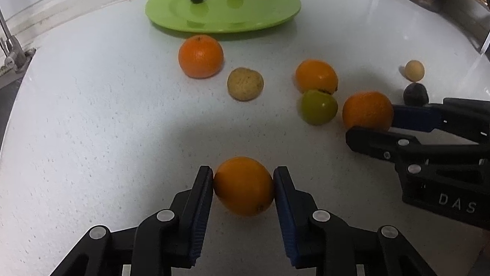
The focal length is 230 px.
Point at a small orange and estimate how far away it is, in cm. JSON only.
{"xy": [244, 186], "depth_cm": 10.3}
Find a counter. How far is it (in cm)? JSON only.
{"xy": [94, 122], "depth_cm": 17.0}
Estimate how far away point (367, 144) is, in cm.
13.5
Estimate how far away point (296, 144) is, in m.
0.17
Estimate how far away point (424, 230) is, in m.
0.11
